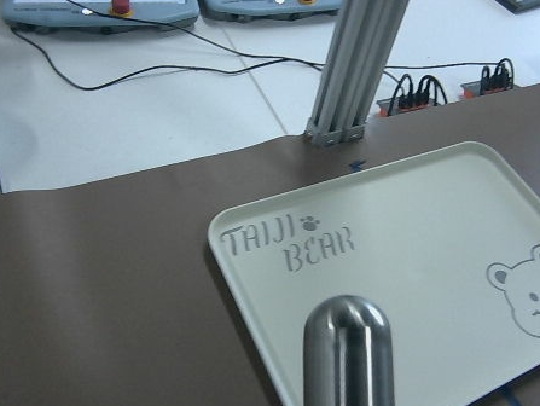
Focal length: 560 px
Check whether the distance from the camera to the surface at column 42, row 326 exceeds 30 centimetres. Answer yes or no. yes
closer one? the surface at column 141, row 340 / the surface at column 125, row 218 the surface at column 141, row 340
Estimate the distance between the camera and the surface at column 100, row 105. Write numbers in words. seventy-eight centimetres
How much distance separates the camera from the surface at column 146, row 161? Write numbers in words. seventy-two centimetres
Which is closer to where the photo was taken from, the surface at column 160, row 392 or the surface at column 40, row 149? the surface at column 160, row 392
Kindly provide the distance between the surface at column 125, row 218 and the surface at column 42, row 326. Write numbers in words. thirteen centimetres
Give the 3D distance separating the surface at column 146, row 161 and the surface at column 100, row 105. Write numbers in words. thirteen centimetres
